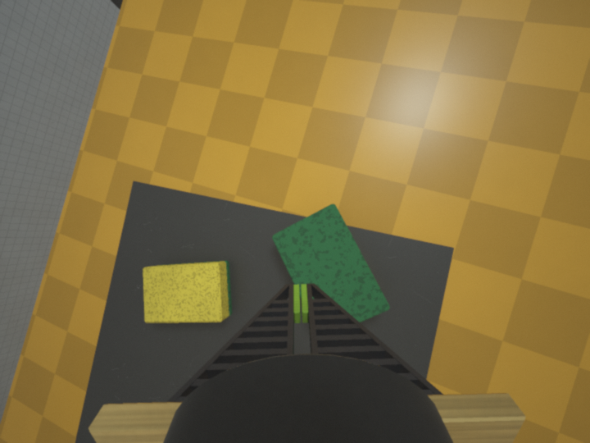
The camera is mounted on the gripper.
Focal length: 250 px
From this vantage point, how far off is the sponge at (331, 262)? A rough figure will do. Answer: Approximately 217 mm.
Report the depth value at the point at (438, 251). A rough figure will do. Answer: I'd say 223 mm.
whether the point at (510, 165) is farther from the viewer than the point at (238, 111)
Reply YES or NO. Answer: NO
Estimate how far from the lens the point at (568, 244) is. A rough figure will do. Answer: The camera is 205 mm from the point at (568, 244).
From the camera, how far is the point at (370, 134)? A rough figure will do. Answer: Around 243 mm.
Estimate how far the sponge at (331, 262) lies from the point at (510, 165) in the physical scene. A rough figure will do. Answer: Approximately 176 mm.
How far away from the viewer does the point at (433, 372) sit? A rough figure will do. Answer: Roughly 220 mm.
